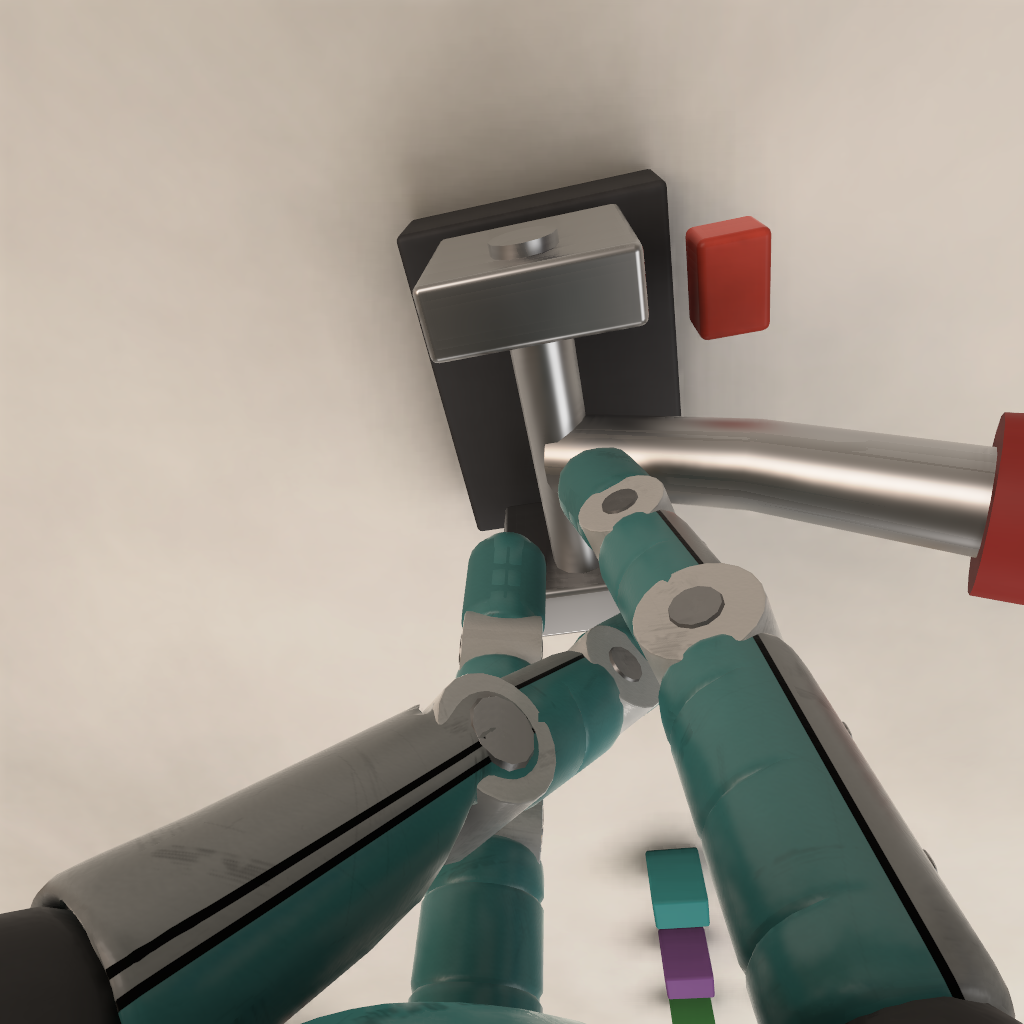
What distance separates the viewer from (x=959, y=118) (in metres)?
0.194

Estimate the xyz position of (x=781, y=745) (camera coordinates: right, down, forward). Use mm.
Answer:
(26, 23, 63)

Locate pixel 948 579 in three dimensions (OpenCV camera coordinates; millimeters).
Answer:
(197, 30, 292)

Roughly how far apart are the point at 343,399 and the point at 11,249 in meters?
0.121

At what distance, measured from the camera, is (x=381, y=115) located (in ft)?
0.652

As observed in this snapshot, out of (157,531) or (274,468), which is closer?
(274,468)

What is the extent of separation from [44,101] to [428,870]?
0.250 m

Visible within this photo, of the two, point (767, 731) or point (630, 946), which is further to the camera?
point (630, 946)

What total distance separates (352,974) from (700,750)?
62.4 cm

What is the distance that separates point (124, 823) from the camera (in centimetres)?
42.8

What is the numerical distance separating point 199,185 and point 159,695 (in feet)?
0.877

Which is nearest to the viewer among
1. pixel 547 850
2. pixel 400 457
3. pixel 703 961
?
pixel 400 457

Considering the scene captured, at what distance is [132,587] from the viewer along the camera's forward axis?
311 millimetres

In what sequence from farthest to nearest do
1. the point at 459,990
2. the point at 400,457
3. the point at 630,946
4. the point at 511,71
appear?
the point at 630,946 → the point at 400,457 → the point at 511,71 → the point at 459,990

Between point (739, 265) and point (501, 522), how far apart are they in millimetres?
125

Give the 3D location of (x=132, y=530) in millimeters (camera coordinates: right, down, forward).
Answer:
(-171, 8, 292)

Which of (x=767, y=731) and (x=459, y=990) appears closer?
(x=767, y=731)

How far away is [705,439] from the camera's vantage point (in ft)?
0.492

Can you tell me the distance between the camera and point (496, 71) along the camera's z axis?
192mm

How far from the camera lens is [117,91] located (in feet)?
0.648

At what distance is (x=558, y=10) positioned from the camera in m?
0.183

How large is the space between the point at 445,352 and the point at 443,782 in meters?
0.101

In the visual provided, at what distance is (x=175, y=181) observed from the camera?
0.211m
